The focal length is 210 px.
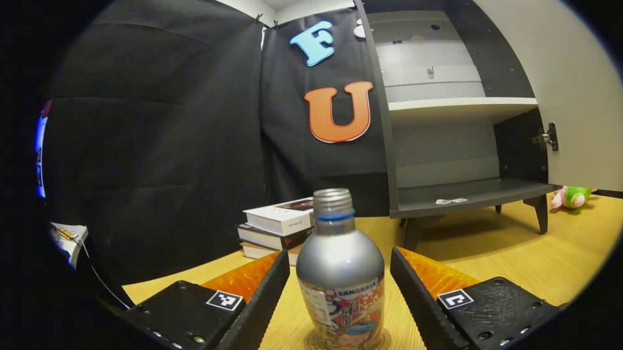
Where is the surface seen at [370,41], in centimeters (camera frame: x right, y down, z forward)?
(11.1, -31.4, 31.9)

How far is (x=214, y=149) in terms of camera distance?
0.800 meters

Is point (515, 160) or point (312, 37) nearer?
point (515, 160)

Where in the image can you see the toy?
(573, 196)

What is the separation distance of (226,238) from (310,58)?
1.054 m

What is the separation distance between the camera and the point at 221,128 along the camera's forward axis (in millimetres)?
822

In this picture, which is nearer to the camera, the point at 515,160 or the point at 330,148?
the point at 515,160

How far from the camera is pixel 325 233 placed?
0.411 feet

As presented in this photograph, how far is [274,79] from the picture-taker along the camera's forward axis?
3.088 ft

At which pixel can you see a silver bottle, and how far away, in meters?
(341, 275), 0.106 meters

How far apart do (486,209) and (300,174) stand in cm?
76.3

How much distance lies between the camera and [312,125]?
2.789 ft

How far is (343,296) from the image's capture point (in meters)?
0.102

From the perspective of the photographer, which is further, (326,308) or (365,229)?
(365,229)

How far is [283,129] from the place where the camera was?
91.0 cm

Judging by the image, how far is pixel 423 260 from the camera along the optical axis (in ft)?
0.376

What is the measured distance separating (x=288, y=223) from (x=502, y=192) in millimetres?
435

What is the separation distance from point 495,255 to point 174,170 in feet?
3.350

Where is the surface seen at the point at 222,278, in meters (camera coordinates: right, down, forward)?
(-0.059, 0.074, 0.104)

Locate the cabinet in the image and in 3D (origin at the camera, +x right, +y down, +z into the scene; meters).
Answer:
(447, 105), at (0.218, -0.129, 0.257)

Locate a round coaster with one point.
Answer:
(377, 346)
